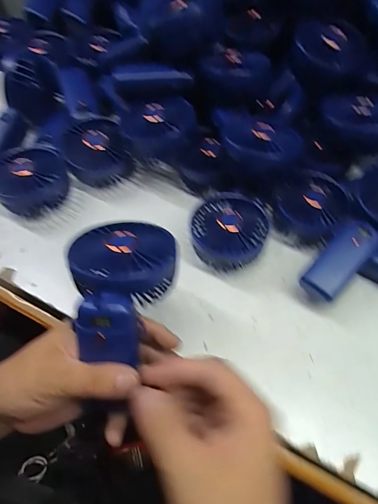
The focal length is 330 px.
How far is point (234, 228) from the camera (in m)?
0.353
